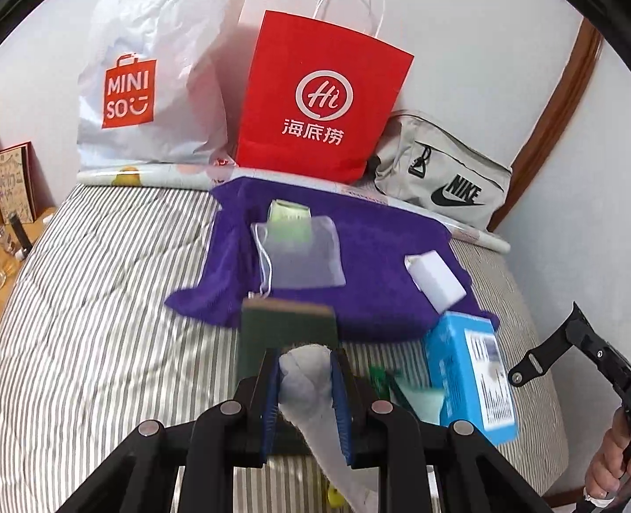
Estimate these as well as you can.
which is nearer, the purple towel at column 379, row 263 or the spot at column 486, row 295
The purple towel at column 379, row 263
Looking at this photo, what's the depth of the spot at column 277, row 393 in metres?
0.096 m
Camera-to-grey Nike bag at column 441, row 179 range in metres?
0.459 m
